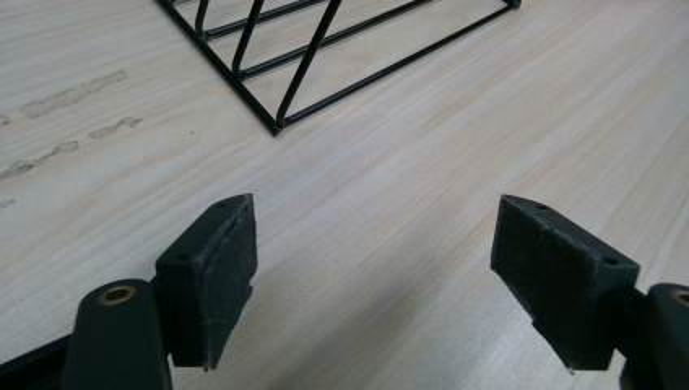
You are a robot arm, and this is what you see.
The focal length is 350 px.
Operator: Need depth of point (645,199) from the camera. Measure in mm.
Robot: 169 mm
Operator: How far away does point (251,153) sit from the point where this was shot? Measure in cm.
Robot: 14.5 cm
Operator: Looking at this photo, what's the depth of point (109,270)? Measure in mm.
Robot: 115 mm
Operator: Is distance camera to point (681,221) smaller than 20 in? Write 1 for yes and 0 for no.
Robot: 1
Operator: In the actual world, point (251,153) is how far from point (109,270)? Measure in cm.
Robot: 6.4 cm
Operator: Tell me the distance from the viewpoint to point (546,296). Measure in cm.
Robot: 7.6 cm
